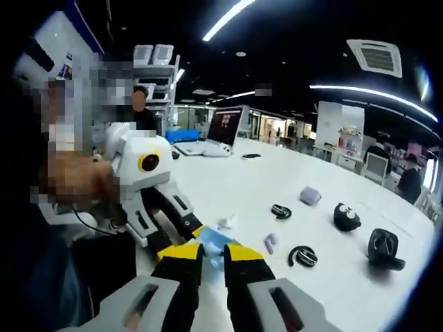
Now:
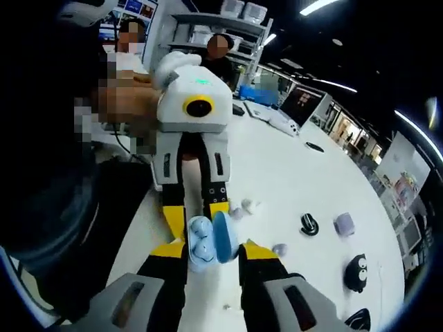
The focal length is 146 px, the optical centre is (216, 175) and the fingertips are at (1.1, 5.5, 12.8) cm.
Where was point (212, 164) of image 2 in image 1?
[176, 205]
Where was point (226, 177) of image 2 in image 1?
[191, 209]
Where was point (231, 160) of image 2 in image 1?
[187, 196]
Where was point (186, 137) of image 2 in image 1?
[144, 193]
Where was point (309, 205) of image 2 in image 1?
[271, 199]
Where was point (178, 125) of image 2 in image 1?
[139, 183]
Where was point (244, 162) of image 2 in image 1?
[200, 194]
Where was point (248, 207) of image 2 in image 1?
[225, 225]
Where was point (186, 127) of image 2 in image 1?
[145, 182]
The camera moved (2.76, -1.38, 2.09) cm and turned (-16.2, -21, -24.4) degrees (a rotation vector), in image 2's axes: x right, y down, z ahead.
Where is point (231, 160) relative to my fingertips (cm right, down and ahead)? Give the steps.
In image 1: (187, 196)
Lens distortion: small
Corrected for the turn = (187, 196) rotated by (16.2, 21, 24.4) degrees = (243, 153)
Shift in x = 243 - 231 = 12 px
Pixels from centre = 243 - 216 = 27 px
Depth = (focal length * move right - pixels from centre * move ahead) / shift = (146 * 2.76 - 27 * 2.09) / 12 = (402.96 - 56.43) / 12 = 346.53 / 12 = 28.9 cm
Right of the camera = (x - centre x) * depth / focal length = (231 - 216) * 28.9 / 146 = 3.0 cm
Down from the camera = (y - centre y) * depth / focal length = (160 - 175) * 28.9 / 146 = -3.0 cm
Offset = (right, down, depth) - fingertips = (3.0, -3.0, 28.9) - (1.1, 5.5, 12.8) = (1.9, -8.5, 16.1) cm
Is that point where the fingertips would close? no
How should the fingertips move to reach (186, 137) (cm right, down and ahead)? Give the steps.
In image 1: (144, 193)
Lens distortion: too large to triangulate
Depth ~ 16.6 cm
Right of the camera ~ -3.5 cm
Down from the camera ~ -4.5 cm
Offset = (right, down, depth) - fingertips = (-3.5, -4.5, 16.6) - (1.1, 5.5, 12.8) = (-4.6, -10.0, 3.8) cm
Is that point where the fingertips would close? no
